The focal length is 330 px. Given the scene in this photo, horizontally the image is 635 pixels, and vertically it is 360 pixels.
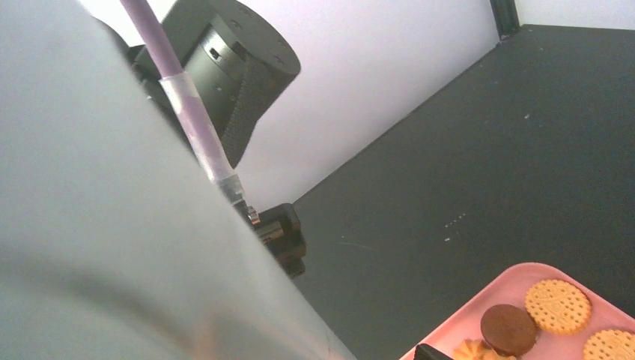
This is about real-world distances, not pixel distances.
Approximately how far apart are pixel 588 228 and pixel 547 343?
0.128 metres

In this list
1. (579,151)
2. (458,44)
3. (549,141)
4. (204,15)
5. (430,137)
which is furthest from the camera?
(458,44)

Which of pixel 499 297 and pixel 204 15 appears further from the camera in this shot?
pixel 499 297

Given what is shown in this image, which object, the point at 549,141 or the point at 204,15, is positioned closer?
the point at 204,15

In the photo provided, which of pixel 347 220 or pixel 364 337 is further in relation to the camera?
pixel 347 220

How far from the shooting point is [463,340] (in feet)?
1.033

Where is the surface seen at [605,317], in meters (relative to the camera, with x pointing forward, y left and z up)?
(0.270, -0.245, -0.115)

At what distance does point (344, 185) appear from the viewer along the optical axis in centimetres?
60.2

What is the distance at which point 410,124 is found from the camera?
0.616m

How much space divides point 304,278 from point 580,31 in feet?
1.977

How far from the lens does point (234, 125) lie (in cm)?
17.3

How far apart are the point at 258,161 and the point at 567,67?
547 millimetres

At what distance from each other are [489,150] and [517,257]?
0.178 metres

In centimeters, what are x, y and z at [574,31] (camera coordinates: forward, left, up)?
(53.7, -43.7, 24.9)

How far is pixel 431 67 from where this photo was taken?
0.681 m

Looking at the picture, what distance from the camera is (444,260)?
0.391 m

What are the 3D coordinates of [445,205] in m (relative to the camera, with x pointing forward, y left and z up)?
(0.446, -0.181, -0.033)

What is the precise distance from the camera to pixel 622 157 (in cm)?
35.4

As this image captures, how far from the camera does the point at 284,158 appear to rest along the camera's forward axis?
681mm

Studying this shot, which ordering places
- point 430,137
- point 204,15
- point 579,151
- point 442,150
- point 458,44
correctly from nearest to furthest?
point 204,15, point 579,151, point 442,150, point 430,137, point 458,44

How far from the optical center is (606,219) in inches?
12.69

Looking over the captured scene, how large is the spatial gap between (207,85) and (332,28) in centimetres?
49.5

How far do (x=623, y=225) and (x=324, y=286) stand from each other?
342 millimetres
